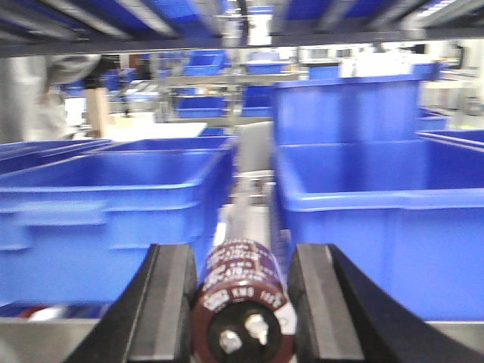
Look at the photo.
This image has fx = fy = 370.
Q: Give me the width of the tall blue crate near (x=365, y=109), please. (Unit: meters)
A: Somewhere near 0.136m.
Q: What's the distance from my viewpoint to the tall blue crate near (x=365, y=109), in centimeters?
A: Roughly 79.5cm.
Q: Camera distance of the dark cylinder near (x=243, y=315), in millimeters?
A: Estimated at 106mm.
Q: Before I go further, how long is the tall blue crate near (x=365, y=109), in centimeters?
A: around 29.6cm
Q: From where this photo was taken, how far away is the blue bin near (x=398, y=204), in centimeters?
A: Estimated at 38.4cm.
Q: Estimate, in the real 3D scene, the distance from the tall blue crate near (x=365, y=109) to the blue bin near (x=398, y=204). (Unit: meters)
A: ~0.454m
